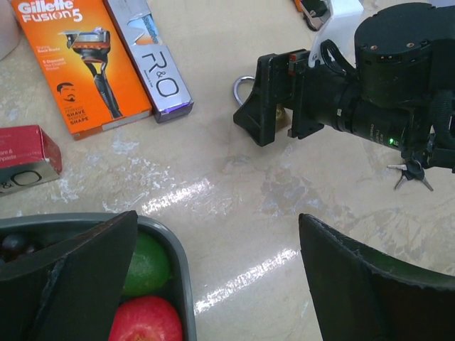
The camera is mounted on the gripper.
(1) How far off is the fruit tray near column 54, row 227 from the hand's fingertips in m? Round it.
Solution: 0.21 metres.
